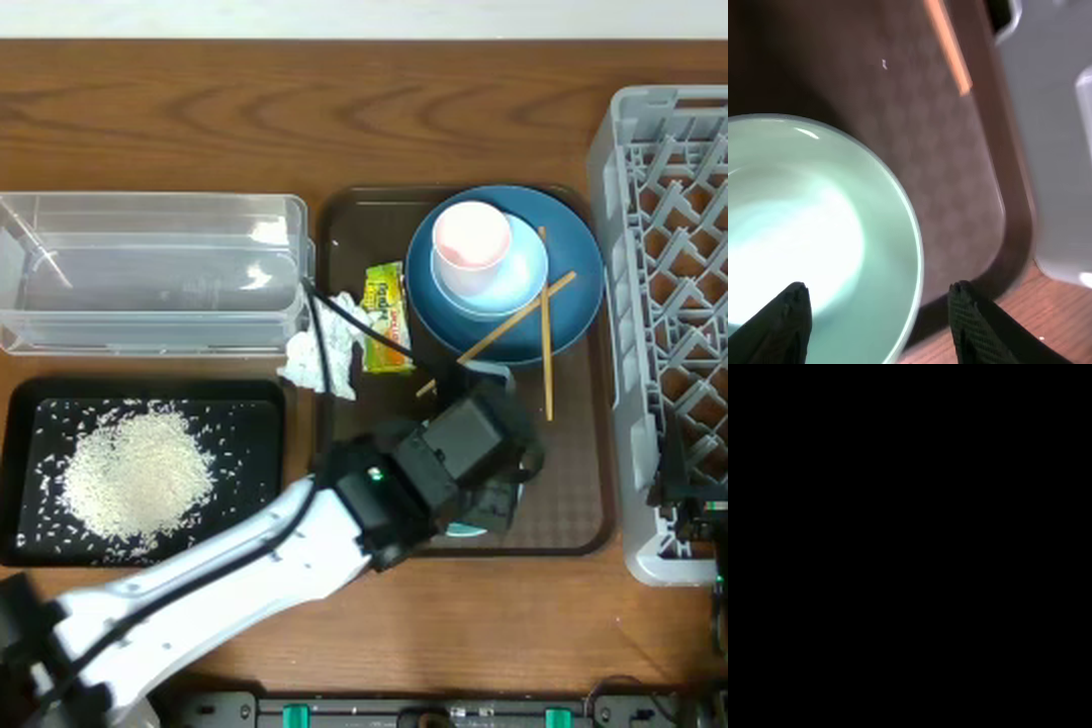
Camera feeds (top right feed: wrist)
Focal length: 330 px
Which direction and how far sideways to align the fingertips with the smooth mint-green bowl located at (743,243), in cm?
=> left: 6.0 cm
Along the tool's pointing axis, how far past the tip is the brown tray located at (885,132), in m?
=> 0.110 m
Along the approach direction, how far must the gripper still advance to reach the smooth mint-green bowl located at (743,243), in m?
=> 0.052 m
